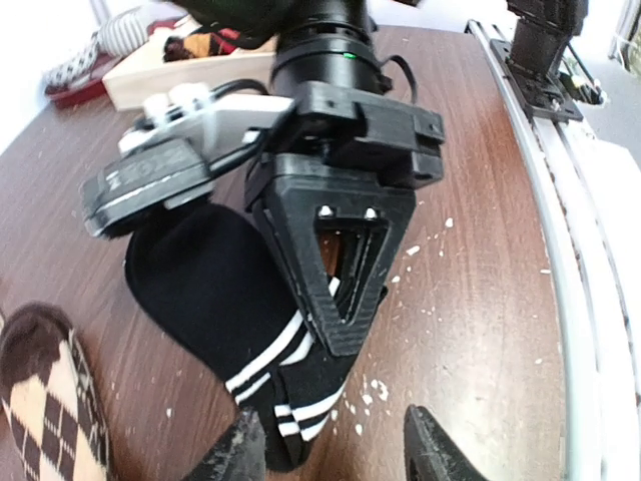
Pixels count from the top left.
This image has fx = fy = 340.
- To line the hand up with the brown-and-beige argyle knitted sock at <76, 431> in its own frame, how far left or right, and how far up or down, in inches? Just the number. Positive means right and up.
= [-5.4, -2.2]
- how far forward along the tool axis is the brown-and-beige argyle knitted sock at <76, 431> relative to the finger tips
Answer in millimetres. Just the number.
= 10
